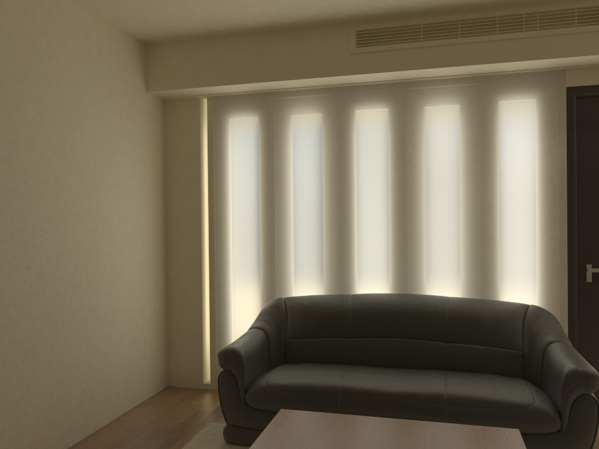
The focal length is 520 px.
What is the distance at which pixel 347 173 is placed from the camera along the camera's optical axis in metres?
4.26

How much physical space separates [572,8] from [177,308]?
390 centimetres

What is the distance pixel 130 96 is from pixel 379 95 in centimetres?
200

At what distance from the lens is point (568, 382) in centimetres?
292

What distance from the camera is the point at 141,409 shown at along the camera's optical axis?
4.13m

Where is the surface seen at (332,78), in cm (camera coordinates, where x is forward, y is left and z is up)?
(404, -26, 114)

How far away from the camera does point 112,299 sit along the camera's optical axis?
392 centimetres

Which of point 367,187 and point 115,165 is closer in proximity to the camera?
point 115,165

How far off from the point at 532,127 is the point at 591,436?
217 cm

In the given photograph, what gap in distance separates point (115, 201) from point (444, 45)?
2724mm

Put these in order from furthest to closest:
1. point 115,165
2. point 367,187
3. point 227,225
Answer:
1. point 227,225
2. point 367,187
3. point 115,165

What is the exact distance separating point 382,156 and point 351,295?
3.76 ft

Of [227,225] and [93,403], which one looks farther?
[227,225]

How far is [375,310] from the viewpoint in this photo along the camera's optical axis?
3829mm

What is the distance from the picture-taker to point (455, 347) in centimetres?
363

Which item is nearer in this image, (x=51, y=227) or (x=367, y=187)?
(x=51, y=227)

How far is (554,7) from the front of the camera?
11.8ft

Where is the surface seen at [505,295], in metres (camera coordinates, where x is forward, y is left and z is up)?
(3.96, -1.57, -0.54)

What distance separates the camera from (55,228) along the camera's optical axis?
10.9 feet

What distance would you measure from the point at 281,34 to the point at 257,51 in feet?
0.75

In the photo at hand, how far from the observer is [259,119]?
445 centimetres

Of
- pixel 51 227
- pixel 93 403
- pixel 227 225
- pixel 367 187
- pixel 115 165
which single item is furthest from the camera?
pixel 227 225

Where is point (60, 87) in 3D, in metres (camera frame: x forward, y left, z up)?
(3.39, 1.56, 0.90)
